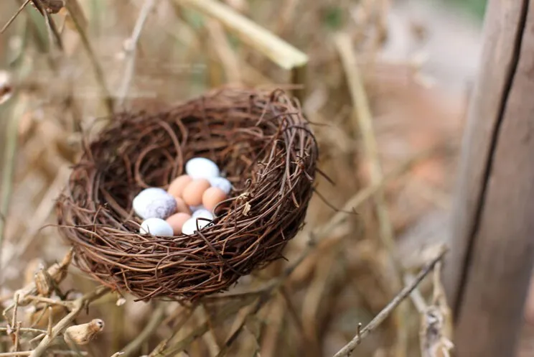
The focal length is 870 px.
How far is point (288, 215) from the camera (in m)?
0.342
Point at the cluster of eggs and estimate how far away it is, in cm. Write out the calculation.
Position in the image: (183, 200)
Edges: (139, 229), (223, 177)
Apparent size = sqrt((223 - 139)^2 + (229 - 177)^2) = 99 px
Physical size: about 4.3 cm
Distance from the camera = focal length * physical size / apparent size = 870 * 4.3 / 99 = 37.8 cm
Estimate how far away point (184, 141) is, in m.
0.405
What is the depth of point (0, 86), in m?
0.381
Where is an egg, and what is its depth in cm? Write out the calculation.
Position in the image: (154, 204)
Edges: (132, 203), (176, 204)
Apparent size = sqrt((176 - 132)^2 + (204 - 203)^2) = 44 px
Physical size: about 1.9 cm
Distance from the camera = focal length * physical size / apparent size = 870 * 1.9 / 44 = 37.6 cm
